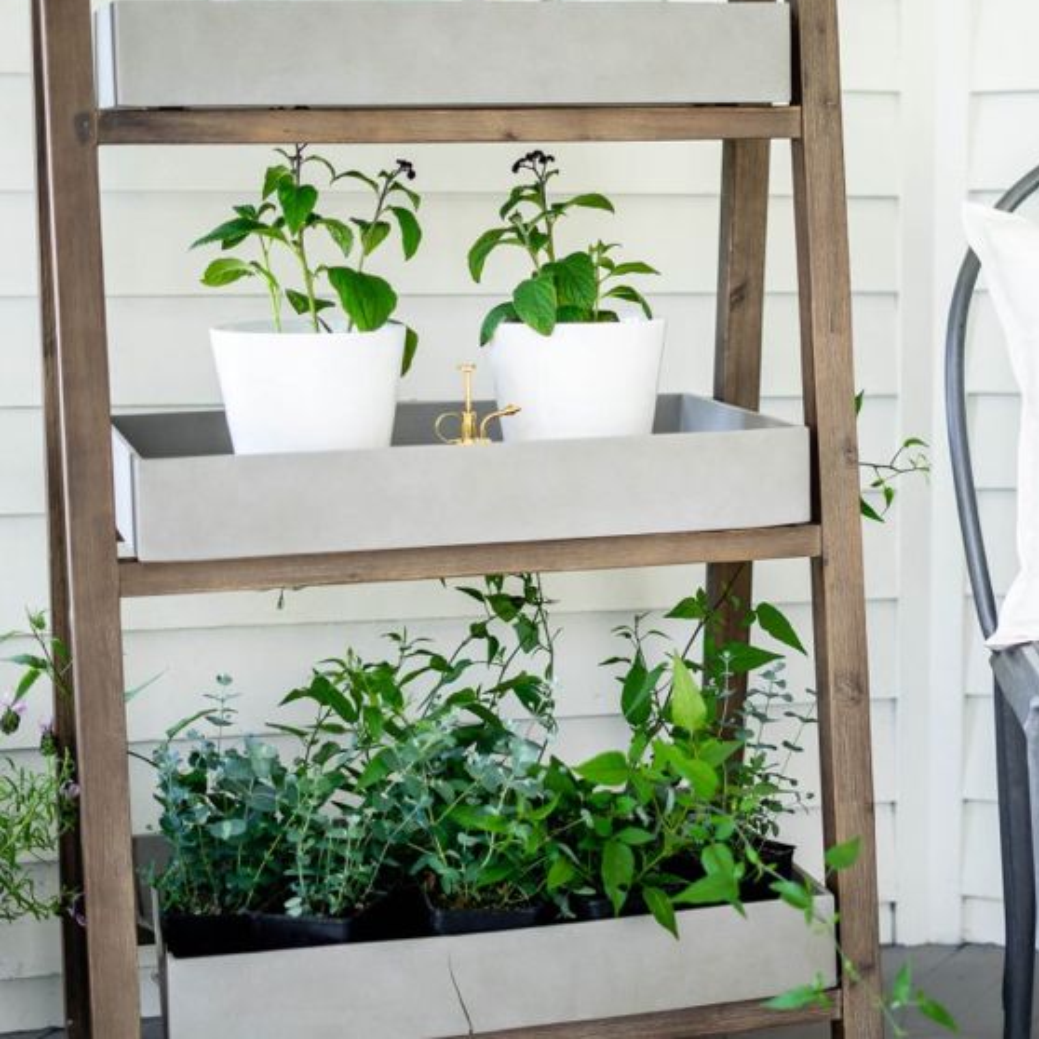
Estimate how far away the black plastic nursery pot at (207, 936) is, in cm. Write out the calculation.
Edge pixels: (161, 936), (253, 936)
True span: about 9.1 cm
Apparent span = 253 - 161 = 92 px
Focal length: about 1740 px
Distance from the camera = focal length * true span / apparent span = 1740 * 9.1 / 92 = 172.1 cm
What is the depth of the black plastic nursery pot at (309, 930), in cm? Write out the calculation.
Edge pixels: (252, 932), (354, 932)
True span: about 10.2 cm
Apparent span = 354 - 252 = 102 px
Distance from the camera = focal length * true span / apparent span = 1740 * 10.2 / 102 = 174.0 cm
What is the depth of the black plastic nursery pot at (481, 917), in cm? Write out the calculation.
Edge pixels: (428, 916), (548, 917)
True span: about 12.2 cm
Apparent span = sqrt((548 - 428)^2 + (917 - 916)^2) = 120 px
Distance from the camera = focal length * true span / apparent span = 1740 * 12.2 / 120 = 176.9 cm
